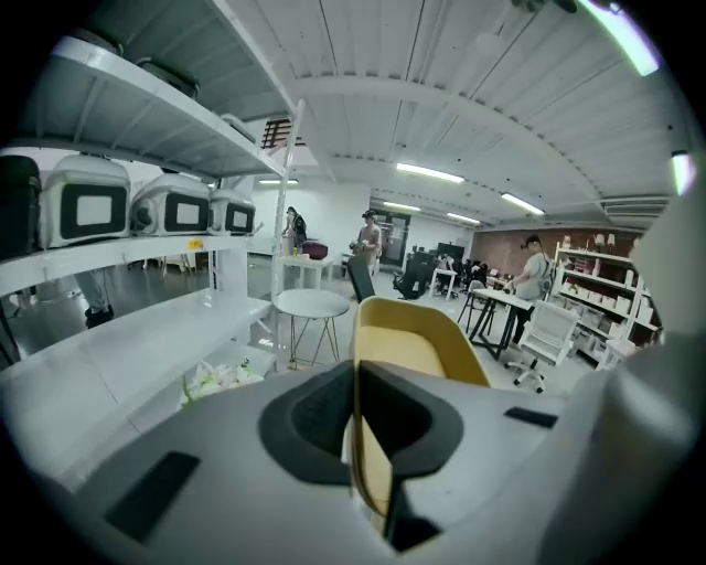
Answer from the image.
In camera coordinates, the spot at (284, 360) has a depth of 1.39 m.
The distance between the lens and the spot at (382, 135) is 2.13 m.
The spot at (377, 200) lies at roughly 4.66 m from the camera.
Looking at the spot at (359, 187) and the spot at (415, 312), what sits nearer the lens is the spot at (415, 312).
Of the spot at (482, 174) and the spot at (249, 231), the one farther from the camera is the spot at (482, 174).
